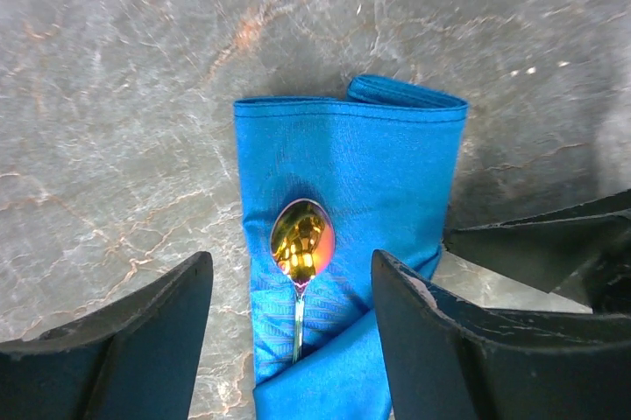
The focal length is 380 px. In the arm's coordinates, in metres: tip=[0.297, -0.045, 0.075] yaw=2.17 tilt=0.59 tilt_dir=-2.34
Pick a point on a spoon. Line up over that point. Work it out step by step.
Spoon: at (303, 235)
Where the gripper would land: (302, 224)
Offset right in the image ≈ 0.001 m
Offset up in the image ≈ -0.006 m
Image right, in the arm's axes = (cos(yaw), sin(yaw)) = (cos(2.17), sin(2.17)) = (-0.564, 0.826)
Image up, in the arm's axes = (-sin(yaw), cos(yaw)) = (-0.826, -0.564)
Move = offset right × image right + offset up × image up = 0.001 × (-0.564, 0.826) + (-0.006) × (-0.826, -0.564) = (0.004, 0.004) m
Target = tip + move = (0.297, -0.045) + (0.004, 0.004) = (0.301, -0.041) m
Length of the move = √(0.004² + 0.004²) = 0.006 m
Lined up to begin with (within 0.02 m)? 0.006 < 0.02, so yes
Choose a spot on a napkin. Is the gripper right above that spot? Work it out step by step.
Napkin: at (358, 153)
Where the gripper would land: (302, 224)
Offset right in the image ≈ 0.026 m
Offset up in the image ≈ 0.036 m
Image right, in the arm's axes = (cos(yaw), sin(yaw)) = (cos(2.17), sin(2.17)) = (-0.564, 0.826)
Image up, in the arm's axes = (-sin(yaw), cos(yaw)) = (-0.826, -0.564)
Move = offset right × image right + offset up × image up = 0.026 × (-0.564, 0.826) + 0.036 × (-0.826, -0.564) = (-0.044, 0.001) m
Target = tip + move = (0.297, -0.045) + (-0.044, 0.001) = (0.253, -0.044) m
Length of the move = √((-0.044)² + 0.001²) = 0.044 m
Lined up (within 0.02 m)? 0.044 ≥ 0.02, so no
